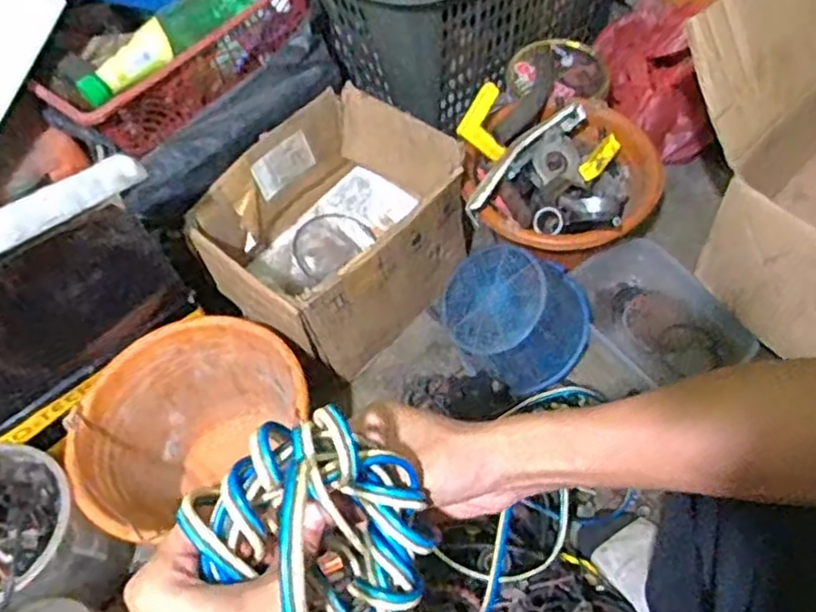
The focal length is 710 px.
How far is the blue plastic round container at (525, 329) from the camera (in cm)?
90.8
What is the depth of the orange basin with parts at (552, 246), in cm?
93.4
